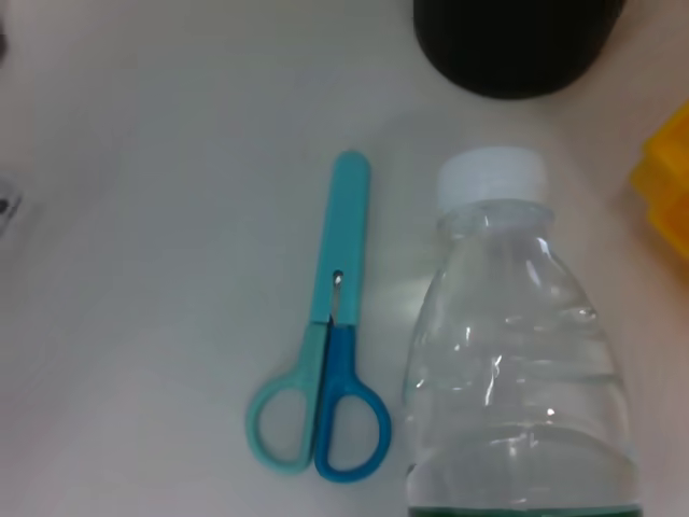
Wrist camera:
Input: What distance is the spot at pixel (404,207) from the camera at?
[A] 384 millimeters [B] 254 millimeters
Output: B
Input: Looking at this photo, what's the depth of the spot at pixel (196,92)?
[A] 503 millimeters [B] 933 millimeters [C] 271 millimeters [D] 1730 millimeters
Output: C
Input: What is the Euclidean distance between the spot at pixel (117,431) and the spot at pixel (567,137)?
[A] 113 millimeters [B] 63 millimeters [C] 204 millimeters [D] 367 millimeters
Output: C
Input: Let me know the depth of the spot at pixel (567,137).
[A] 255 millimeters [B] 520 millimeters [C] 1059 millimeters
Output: A
